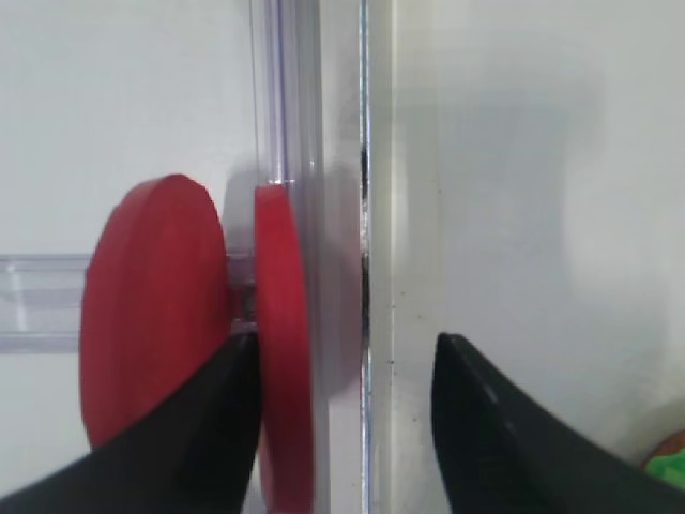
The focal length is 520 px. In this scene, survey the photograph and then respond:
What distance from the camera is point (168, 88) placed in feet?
0.575

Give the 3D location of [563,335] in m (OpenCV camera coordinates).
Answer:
(0.075, 0.035, 0.179)

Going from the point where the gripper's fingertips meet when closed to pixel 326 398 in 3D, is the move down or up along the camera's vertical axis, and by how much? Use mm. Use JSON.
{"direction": "down", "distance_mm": 31}

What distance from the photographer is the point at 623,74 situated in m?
0.167

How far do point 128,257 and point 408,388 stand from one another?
0.376 ft

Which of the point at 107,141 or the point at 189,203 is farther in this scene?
the point at 107,141

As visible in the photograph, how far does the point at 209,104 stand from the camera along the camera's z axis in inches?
6.90

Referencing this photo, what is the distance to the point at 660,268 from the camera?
0.174 m

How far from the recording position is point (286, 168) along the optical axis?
0.176 m

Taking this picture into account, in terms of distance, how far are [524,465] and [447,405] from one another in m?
0.036

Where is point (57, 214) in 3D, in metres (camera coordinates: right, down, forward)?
(-0.099, -0.006, 0.183)

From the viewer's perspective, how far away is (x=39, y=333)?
0.188m

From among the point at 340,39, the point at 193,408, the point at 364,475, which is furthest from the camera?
the point at 364,475

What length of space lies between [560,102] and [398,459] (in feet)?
0.438

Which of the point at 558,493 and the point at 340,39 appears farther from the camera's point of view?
the point at 340,39

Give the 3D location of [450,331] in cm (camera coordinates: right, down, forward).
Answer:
(3.7, 3.4, 18.2)

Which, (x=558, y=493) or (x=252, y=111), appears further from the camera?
(x=252, y=111)

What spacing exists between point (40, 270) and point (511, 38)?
0.581 ft

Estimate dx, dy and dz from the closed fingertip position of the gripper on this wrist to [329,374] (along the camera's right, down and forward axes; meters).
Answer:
(-0.006, 0.022, 0.065)

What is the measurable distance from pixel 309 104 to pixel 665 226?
0.403 feet

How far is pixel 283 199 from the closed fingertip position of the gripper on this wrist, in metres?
0.039

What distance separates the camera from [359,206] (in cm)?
17.7

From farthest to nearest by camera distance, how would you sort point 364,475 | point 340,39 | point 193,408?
point 364,475
point 340,39
point 193,408

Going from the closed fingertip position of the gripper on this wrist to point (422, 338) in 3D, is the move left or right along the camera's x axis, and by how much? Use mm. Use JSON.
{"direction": "right", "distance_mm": 26}

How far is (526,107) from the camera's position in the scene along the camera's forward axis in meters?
0.170

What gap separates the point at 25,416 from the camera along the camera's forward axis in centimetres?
19.3

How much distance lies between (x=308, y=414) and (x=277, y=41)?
12.0cm
